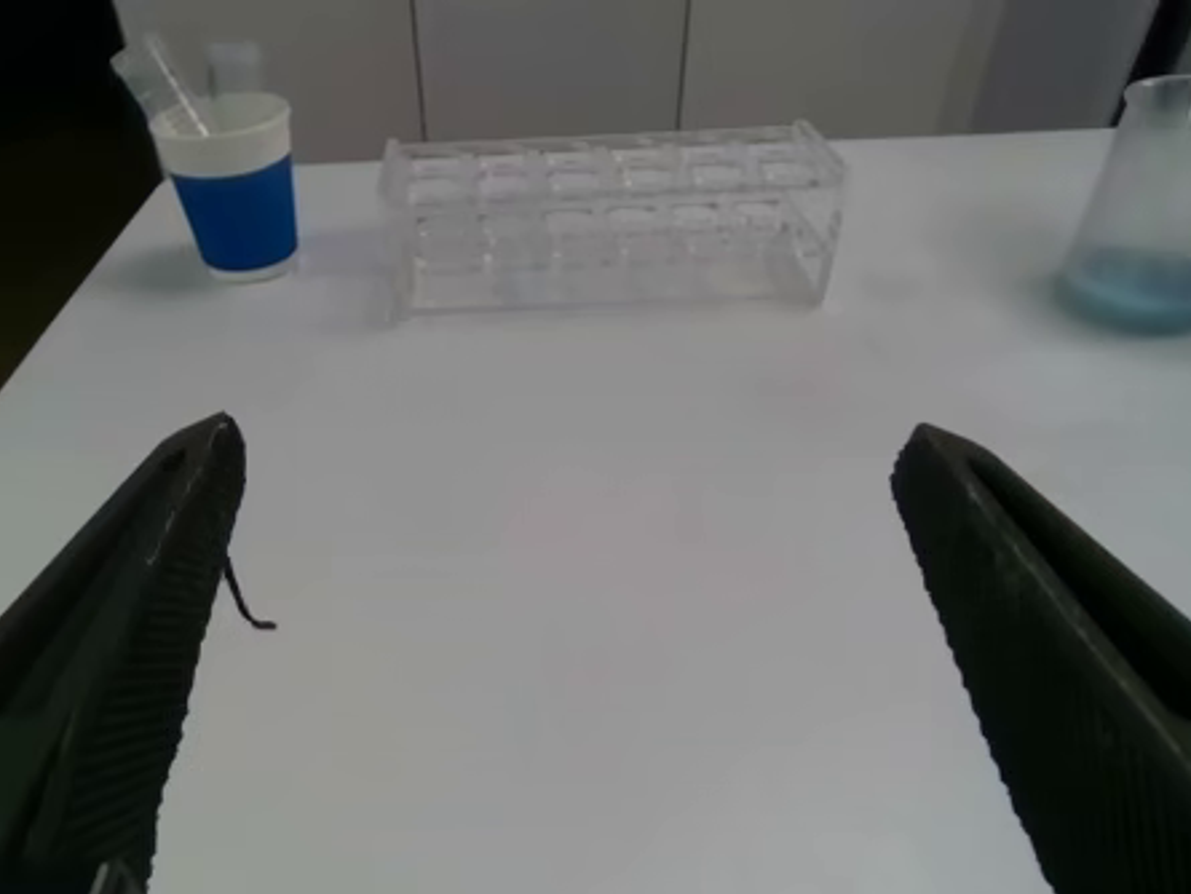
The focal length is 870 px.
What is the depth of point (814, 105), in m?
1.236
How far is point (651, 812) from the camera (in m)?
0.260
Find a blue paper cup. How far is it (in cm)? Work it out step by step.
Pixel: (226, 169)
Edges: (220, 97), (230, 279)
Span in the image = sqrt((230 - 220)**2 + (279 - 97)**2) = 182 px
Physical span ~ 10.4 cm
Depth = focal length * physical span / span in the image = 870 * 10.4 / 182 = 49.7 cm
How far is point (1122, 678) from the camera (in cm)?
7.5
